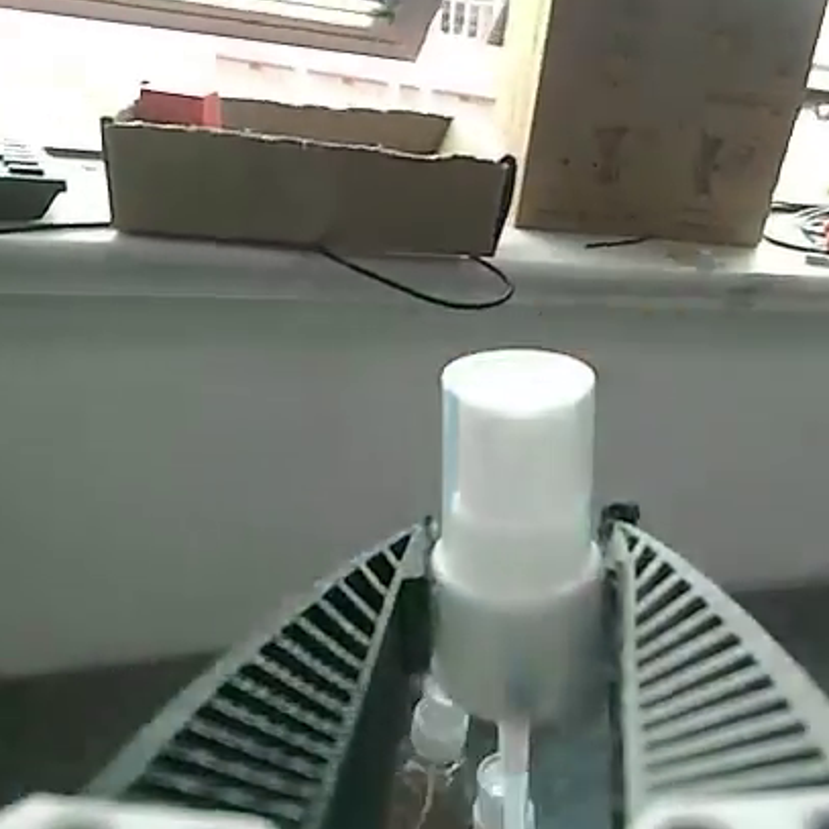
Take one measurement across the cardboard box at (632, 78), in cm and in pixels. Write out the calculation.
Actual span ≈ 18.8 cm
Opposite edges: (507, 66), (803, 96)
Span in the image = √((803 − 507)² + (96 − 66)²) = 298 px
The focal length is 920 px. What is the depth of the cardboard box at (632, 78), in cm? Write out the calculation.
Depth = focal length × actual span / span in the image = 920 × 18.8 / 298 = 58.0 cm
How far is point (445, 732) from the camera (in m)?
0.364
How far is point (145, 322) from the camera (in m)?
0.464
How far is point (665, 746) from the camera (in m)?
0.090
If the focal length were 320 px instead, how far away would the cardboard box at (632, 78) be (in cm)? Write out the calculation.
Depth = focal length × actual span / span in the image = 320 × 18.8 / 298 = 20.2 cm
